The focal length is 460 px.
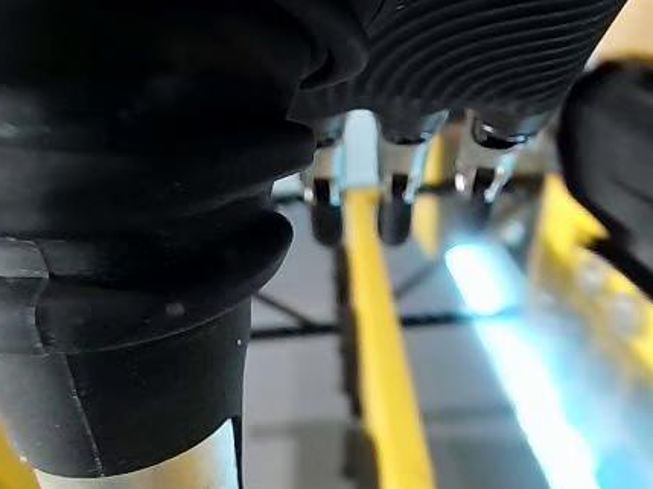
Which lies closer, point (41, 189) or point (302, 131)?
point (41, 189)

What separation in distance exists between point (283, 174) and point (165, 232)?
0.067ft

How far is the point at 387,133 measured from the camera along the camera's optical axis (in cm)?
17.1

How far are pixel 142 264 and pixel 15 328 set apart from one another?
0.017 m

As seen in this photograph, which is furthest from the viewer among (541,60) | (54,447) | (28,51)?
(541,60)

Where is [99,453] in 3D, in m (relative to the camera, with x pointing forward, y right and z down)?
(0.071, -0.036, 0.033)

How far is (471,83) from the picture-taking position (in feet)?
0.358

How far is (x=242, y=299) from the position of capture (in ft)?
0.237

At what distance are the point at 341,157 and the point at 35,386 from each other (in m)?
0.130

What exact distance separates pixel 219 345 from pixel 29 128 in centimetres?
3.9

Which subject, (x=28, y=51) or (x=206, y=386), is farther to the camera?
(x=206, y=386)

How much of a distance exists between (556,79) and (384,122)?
6.1 cm

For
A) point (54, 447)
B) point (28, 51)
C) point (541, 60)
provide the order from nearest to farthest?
point (28, 51), point (54, 447), point (541, 60)

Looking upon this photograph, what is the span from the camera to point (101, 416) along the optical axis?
69 millimetres

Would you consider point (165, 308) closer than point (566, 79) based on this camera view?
Yes

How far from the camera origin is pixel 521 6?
9.0 centimetres

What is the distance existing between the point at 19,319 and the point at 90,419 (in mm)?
20

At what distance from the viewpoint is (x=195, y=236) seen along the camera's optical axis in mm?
66

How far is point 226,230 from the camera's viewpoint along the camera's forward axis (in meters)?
0.070

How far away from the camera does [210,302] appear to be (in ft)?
0.216

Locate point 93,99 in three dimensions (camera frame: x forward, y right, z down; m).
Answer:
(0.051, -0.025, -0.015)

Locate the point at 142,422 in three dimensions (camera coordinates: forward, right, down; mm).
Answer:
(72, -29, 29)

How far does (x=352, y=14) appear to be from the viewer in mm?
69
